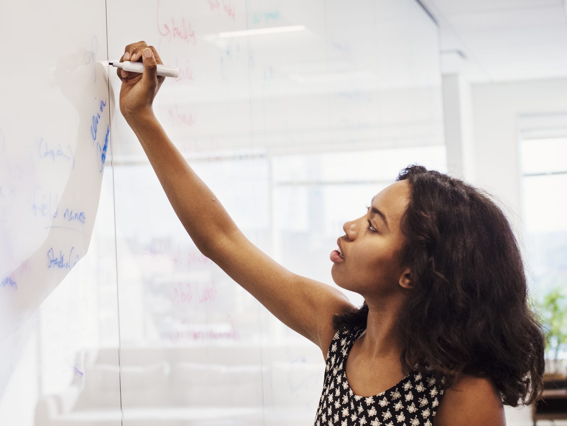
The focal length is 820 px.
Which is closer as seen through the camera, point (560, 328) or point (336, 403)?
point (336, 403)

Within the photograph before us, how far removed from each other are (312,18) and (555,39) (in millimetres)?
3391

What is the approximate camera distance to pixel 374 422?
133 cm

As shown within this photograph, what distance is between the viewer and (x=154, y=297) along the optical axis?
143 cm

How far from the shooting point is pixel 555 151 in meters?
7.02

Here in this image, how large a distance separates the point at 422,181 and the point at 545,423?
5885 mm

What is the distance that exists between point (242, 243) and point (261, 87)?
542mm

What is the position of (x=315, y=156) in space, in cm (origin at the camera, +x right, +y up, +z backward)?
(9, 16, -232)

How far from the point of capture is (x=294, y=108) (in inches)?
84.9

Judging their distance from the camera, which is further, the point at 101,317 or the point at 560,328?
the point at 560,328

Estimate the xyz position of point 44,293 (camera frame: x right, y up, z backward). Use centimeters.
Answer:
(-33, -11, -112)

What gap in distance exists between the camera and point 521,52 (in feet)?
18.3

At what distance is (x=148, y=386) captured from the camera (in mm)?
1389

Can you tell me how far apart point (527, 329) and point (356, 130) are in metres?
1.49

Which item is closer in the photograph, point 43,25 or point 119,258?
point 43,25

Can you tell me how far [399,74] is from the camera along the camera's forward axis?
11.3ft

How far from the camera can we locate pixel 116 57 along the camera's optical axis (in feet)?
4.38

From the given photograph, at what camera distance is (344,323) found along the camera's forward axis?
152 cm

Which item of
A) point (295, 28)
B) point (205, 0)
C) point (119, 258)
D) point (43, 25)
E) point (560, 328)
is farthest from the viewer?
point (560, 328)

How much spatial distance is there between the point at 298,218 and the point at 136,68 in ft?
3.20

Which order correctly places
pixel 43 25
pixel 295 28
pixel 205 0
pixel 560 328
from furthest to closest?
pixel 560 328, pixel 295 28, pixel 205 0, pixel 43 25

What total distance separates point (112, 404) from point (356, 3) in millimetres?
1979

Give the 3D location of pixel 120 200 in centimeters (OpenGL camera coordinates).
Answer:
(-27, 2, -134)
